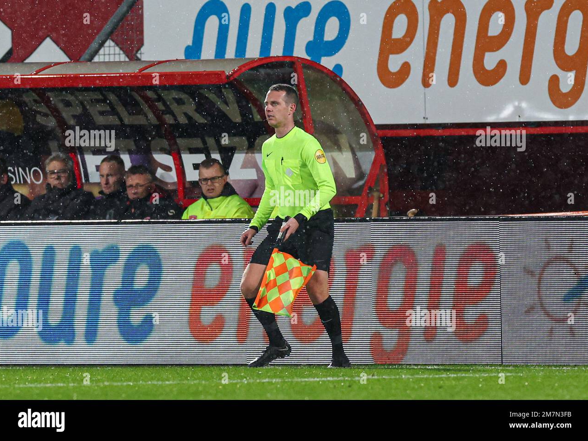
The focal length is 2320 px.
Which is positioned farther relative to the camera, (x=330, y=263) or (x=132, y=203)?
(x=132, y=203)

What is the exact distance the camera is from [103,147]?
76.5ft

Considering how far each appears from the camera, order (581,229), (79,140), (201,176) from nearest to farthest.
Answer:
(581,229) < (201,176) < (79,140)

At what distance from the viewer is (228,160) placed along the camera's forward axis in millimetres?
22516

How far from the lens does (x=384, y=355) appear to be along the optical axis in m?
14.3

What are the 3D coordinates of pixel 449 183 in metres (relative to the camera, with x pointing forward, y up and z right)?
(24.47, 0.39, 1.64)

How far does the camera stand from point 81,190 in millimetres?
20047

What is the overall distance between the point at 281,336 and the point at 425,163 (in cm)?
1032

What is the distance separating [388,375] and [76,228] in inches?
105

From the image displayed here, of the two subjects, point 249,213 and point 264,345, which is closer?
point 264,345

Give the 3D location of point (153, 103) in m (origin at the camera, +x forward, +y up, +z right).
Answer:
(21.91, 1.11, -1.33)

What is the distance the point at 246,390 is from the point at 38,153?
1221 centimetres

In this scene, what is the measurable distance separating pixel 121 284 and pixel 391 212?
9.81m

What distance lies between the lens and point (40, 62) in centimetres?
2634

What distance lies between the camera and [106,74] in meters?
20.9

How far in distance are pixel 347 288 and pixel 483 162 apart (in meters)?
10.1

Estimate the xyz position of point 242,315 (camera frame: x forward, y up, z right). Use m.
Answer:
(14.52, -0.59, -0.32)

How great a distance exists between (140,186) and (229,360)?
4709mm

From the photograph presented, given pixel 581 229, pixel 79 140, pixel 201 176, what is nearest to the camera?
pixel 581 229

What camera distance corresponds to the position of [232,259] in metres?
14.6

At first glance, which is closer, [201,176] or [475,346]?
[475,346]

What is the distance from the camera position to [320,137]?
858 inches

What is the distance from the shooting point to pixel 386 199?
72.1ft
